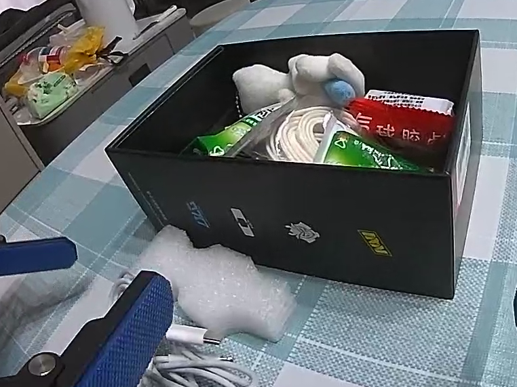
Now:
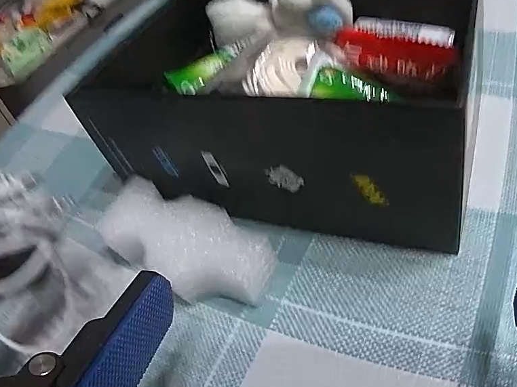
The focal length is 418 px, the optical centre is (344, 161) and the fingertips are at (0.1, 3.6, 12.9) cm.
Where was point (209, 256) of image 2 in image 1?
[237, 299]
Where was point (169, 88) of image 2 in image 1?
[202, 150]
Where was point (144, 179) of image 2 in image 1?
[177, 228]
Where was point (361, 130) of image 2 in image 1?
[368, 192]
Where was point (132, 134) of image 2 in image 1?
[168, 190]
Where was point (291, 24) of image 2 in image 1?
[310, 94]
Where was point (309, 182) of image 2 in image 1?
[323, 236]
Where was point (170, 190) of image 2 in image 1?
[201, 240]
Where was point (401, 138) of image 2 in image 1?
[403, 200]
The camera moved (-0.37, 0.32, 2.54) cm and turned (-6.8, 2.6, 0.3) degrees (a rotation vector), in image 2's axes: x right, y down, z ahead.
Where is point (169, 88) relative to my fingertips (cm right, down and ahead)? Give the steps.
Same point in image 1: (202, 150)
Lens distortion: too large to triangulate
Depth ≈ 17.8 cm
Right of the camera ≈ -8.0 cm
Down from the camera ≈ -3.4 cm
Offset = (right, down, depth) − fingertips = (-8.0, -3.4, 17.8) − (0.1, 3.6, 12.9) = (-8.1, -7.0, 4.9) cm
Between the fingers? no
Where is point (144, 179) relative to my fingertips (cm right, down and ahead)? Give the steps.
Same point in image 1: (177, 228)
Lens distortion: too large to triangulate
Depth ≈ 19.2 cm
Right of the camera ≈ -10.0 cm
Down from the camera ≈ 0.9 cm
Offset = (right, down, depth) − fingertips = (-10.0, 0.9, 19.2) − (0.1, 3.6, 12.9) = (-10.1, -2.7, 6.3) cm
Between the fingers? no
